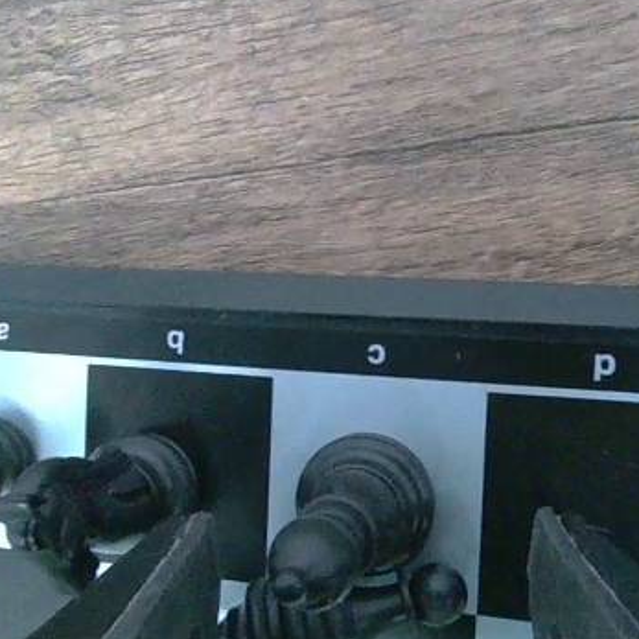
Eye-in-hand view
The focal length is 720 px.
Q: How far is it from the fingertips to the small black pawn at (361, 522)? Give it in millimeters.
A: 14mm
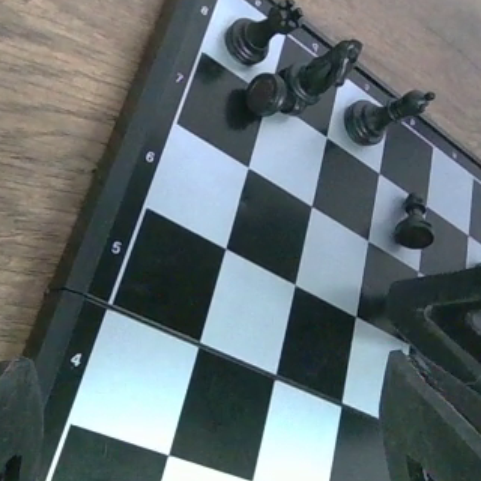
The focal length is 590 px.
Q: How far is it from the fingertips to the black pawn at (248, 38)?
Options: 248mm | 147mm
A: 147mm
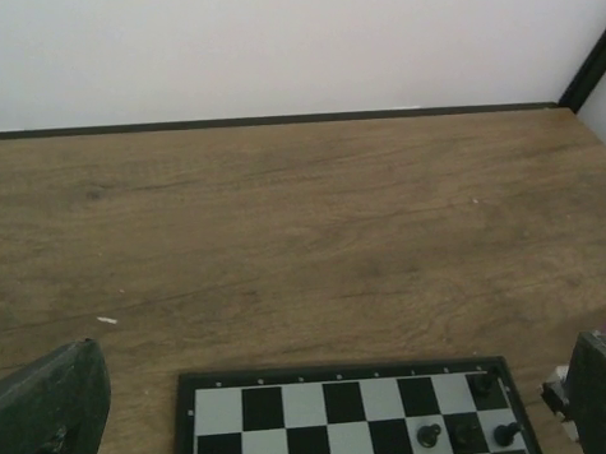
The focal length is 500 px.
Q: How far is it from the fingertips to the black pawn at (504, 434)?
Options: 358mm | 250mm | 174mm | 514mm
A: 358mm
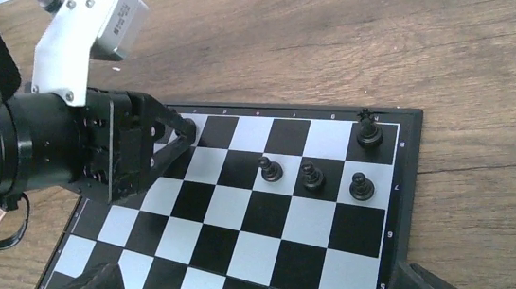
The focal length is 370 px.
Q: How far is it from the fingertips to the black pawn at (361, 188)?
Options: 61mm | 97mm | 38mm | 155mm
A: 155mm
